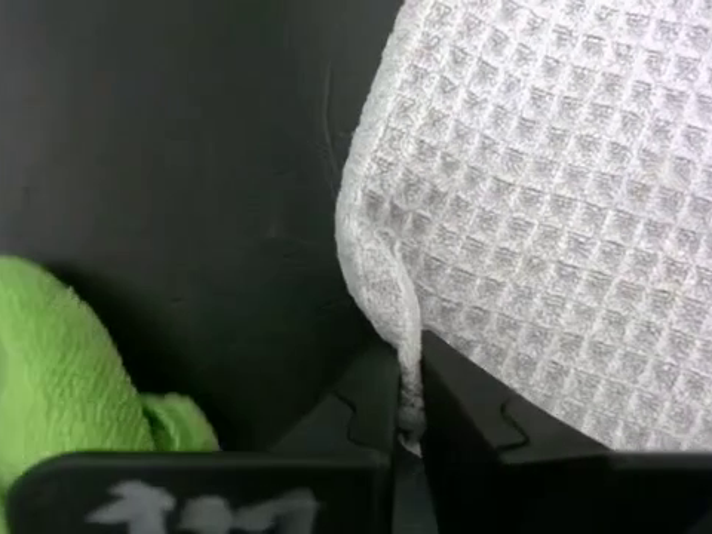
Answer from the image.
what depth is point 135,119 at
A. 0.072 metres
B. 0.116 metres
B
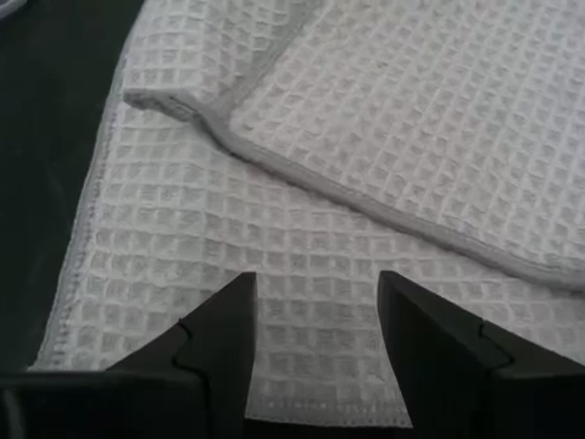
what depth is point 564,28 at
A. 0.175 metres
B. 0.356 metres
A
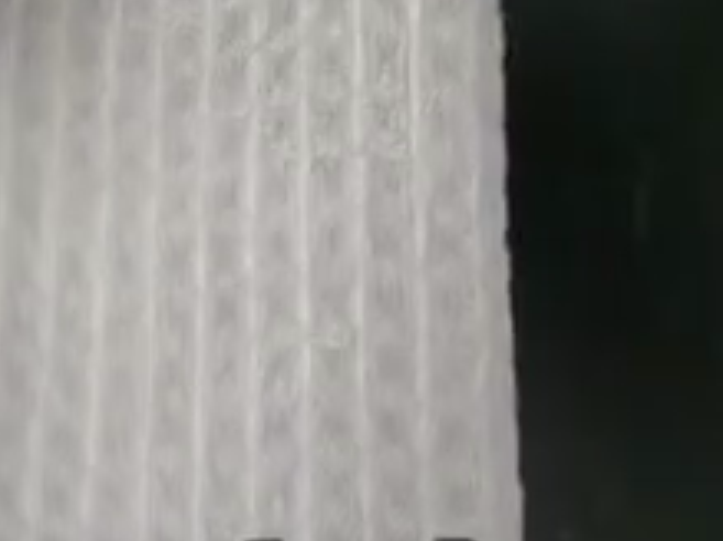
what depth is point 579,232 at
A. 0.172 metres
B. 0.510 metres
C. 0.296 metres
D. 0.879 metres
A
